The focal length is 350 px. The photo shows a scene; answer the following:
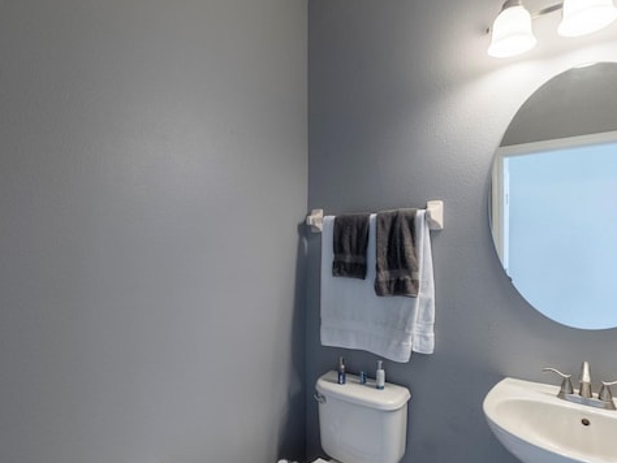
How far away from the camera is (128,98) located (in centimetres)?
116

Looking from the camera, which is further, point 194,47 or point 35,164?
point 194,47

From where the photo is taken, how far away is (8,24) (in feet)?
3.10

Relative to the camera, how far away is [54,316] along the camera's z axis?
101cm

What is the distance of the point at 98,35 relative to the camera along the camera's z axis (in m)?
1.10

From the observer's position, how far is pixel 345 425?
1.45 metres

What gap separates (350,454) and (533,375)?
809 mm

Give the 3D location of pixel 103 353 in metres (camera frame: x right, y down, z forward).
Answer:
(-0.60, 0.37, 1.10)

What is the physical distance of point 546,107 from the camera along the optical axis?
3.70ft

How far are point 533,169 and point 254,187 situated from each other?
1100 mm

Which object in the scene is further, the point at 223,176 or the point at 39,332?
the point at 223,176

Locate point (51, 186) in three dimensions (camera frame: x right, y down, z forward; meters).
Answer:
(-0.68, -0.12, 1.01)

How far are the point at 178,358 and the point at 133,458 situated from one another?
0.31 m

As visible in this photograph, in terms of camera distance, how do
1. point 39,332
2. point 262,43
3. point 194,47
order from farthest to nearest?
1. point 262,43
2. point 194,47
3. point 39,332

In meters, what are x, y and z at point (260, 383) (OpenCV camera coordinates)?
(-0.20, 0.67, 1.55)

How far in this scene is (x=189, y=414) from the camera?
1.29 m

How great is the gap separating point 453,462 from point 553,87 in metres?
1.45

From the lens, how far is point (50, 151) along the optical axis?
39.7 inches

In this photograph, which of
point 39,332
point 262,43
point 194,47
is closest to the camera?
point 39,332

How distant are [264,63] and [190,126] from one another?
0.52 m

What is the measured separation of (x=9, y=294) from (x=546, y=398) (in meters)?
1.55

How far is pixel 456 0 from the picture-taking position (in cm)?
133
